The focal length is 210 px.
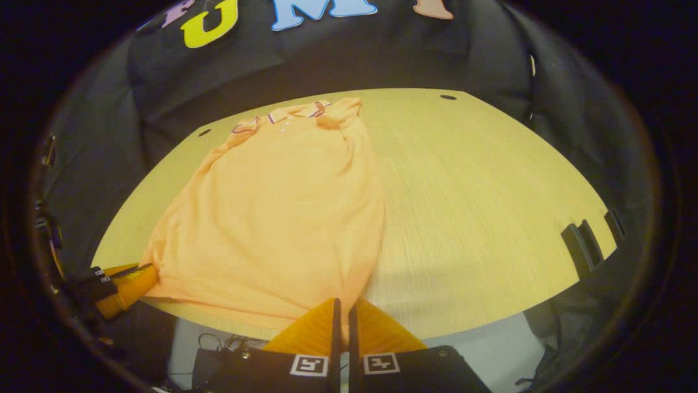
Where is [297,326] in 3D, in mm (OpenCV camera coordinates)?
(-29, 83, 93)

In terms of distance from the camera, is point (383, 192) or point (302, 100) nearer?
point (383, 192)

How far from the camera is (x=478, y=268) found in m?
0.146

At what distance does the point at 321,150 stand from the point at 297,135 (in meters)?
0.097

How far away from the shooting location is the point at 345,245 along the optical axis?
0.594 ft

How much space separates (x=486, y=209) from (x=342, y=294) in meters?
0.183

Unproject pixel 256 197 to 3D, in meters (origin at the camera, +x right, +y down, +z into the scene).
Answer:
(-0.118, 0.000, 0.245)

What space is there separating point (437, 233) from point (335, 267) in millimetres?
103

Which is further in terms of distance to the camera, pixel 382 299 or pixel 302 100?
pixel 302 100

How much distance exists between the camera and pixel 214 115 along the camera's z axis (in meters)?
0.646

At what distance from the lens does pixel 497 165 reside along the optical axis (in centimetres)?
25.0

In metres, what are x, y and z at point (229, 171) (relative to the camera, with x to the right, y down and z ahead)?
(-0.199, -0.052, 0.302)

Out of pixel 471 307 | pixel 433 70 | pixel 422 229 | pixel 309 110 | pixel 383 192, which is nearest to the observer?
pixel 471 307

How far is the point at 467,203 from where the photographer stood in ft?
0.670

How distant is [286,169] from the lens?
11.19 inches

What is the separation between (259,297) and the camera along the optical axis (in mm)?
144

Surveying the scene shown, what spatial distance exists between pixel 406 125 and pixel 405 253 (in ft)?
0.966

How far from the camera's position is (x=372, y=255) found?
0.170 m

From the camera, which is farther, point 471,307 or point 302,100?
point 302,100

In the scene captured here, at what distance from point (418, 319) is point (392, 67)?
75.1 cm

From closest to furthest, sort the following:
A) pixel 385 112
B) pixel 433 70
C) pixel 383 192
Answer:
pixel 383 192
pixel 385 112
pixel 433 70

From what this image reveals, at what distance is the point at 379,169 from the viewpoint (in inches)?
10.38

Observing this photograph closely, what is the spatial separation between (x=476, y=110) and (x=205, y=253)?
2.140 feet
